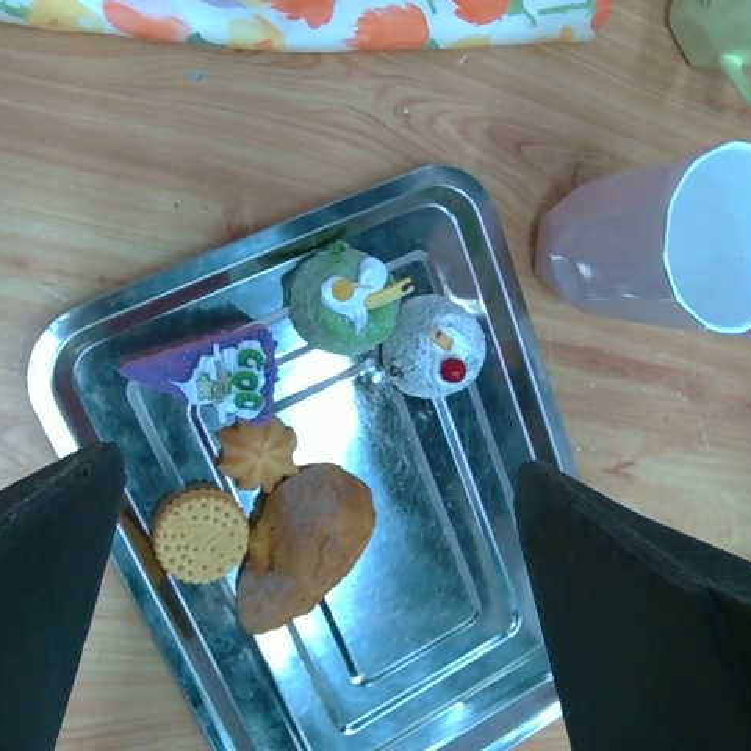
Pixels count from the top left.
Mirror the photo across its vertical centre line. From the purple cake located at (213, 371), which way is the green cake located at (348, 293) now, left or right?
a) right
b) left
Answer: b
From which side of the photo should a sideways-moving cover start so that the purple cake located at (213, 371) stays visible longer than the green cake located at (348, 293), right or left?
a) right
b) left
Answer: a
